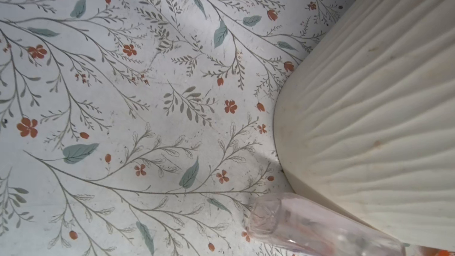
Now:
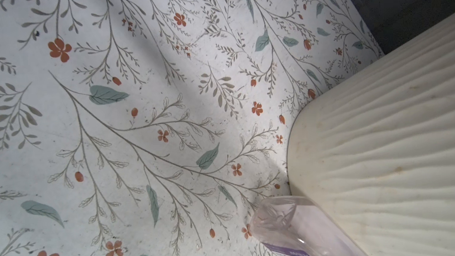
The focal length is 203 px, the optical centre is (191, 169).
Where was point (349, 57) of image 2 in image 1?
[326, 7]
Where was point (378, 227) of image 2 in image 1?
[376, 204]
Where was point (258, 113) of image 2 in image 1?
[232, 111]
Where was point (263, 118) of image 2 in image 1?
[239, 114]
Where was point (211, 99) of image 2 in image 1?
[180, 116]
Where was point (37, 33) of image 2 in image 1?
[5, 120]
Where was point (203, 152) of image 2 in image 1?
[184, 172]
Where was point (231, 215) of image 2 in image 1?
[227, 223]
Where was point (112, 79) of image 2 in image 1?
[80, 135]
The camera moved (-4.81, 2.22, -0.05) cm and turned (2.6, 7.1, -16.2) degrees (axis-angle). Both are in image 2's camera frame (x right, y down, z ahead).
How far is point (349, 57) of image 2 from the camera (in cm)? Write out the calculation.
Same point in image 1: (326, 7)
Lens distortion: small, but non-square pixels can throw off triangulation
Depth ≈ 34.0 cm
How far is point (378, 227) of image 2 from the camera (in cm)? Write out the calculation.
Same point in image 1: (376, 204)
Lens distortion: small
With the camera's turn undone = (376, 204) rotated by (-2.6, -7.1, 16.2) degrees = (320, 253)
Disparity in x = 320 − 378 = -58 px
Pixels from centre = 320 − 191 = 129 px
Depth = (focal length × move right − pixels from centre × move ahead) ÷ disparity = (203 × (-4.81) − 129 × (-0.05)) ÷ (-58) = (-976.43 − (-6.45)) ÷ (-58) = -969.98 ÷ (-58) = 16.7 cm
